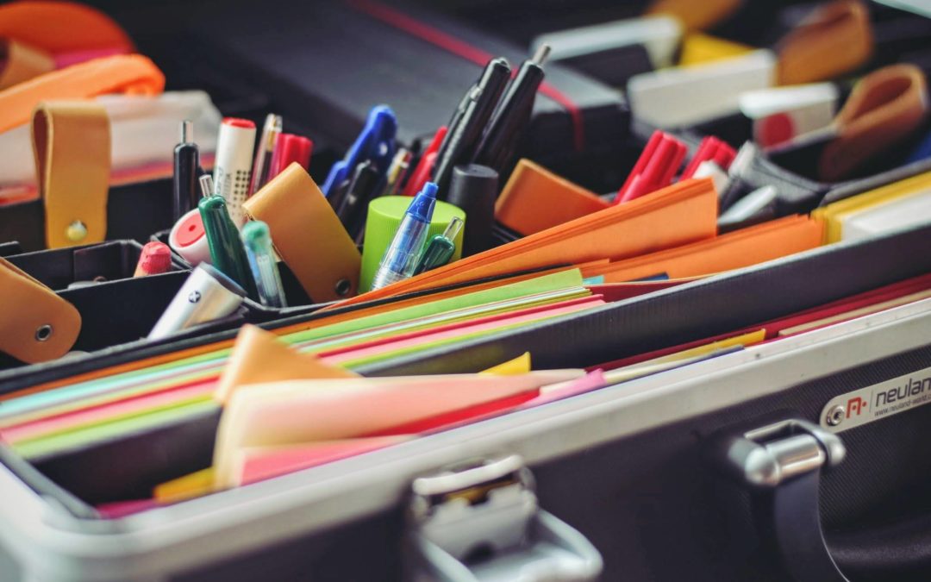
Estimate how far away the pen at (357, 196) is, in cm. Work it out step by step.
Opposite edges: (371, 161), (346, 230)
True size parallel to the image plane ≈ 3.5 cm
Size in pixels = sqrt((371 - 346)^2 + (230 - 161)^2) = 73 px
Focal length ≈ 2450 px
Distance from the camera = focal length * true size / size in pixels = 2450 * 3.5 / 73 = 117.5 cm
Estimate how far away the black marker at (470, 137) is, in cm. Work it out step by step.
Opposite edges: (506, 60), (438, 197)
True size parallel to the image plane ≈ 7.3 cm
Size in pixels = sqrt((506 - 438)^2 + (197 - 60)^2) = 153 px
Distance from the camera = focal length * true size / size in pixels = 2450 * 7.3 / 153 = 116.9 cm
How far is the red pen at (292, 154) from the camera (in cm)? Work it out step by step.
Opposite edges: (268, 180), (311, 141)
True size parallel to the image plane ≈ 2.8 cm
Size in pixels = sqrt((311 - 268)^2 + (180 - 141)^2) = 58 px
Distance from the camera = focal length * true size / size in pixels = 2450 * 2.8 / 58 = 118.3 cm
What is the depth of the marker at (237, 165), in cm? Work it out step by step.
Opposite edges: (249, 119), (236, 224)
True size parallel to the image plane ≈ 5.0 cm
Size in pixels = sqrt((249 - 236)^2 + (224 - 119)^2) = 106 px
Distance from the camera = focal length * true size / size in pixels = 2450 * 5.0 / 106 = 115.6 cm
